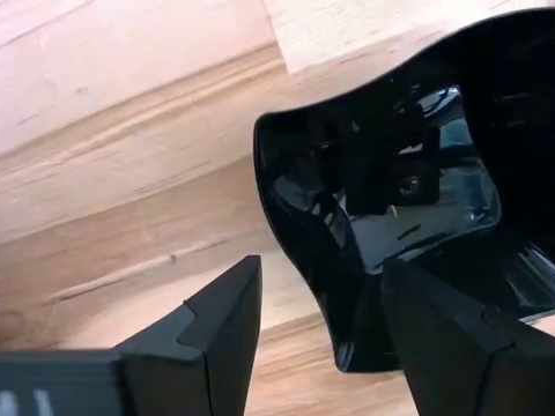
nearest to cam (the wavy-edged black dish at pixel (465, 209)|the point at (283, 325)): the wavy-edged black dish at pixel (465, 209)
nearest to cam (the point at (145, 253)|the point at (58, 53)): the point at (58, 53)
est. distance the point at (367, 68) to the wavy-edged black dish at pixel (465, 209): 0.058 m
